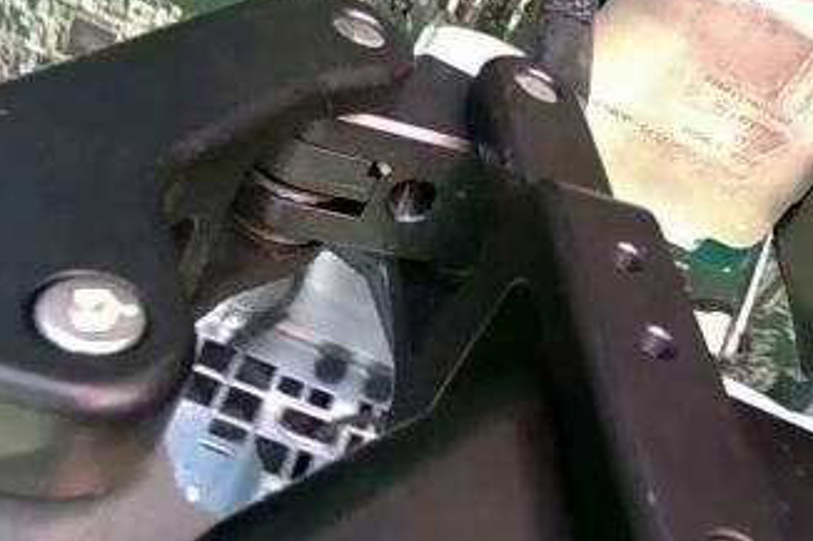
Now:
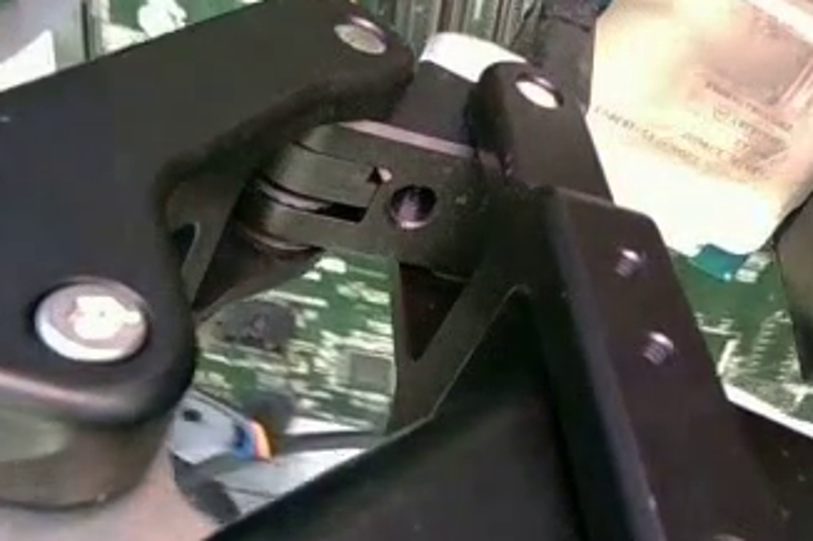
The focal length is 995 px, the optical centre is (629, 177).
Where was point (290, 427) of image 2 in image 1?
hidden
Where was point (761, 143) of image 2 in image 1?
moved
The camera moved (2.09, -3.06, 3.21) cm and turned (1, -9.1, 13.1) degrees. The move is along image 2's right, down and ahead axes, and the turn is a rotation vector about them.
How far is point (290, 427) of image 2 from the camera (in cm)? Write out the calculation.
Same point in image 1: hidden, so can't triangulate
Estimated depth ≈ 24.9 cm
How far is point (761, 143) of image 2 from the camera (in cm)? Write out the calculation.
Same point in image 1: it moved, so can't triangulate
Estimated depth ≈ 14.5 cm
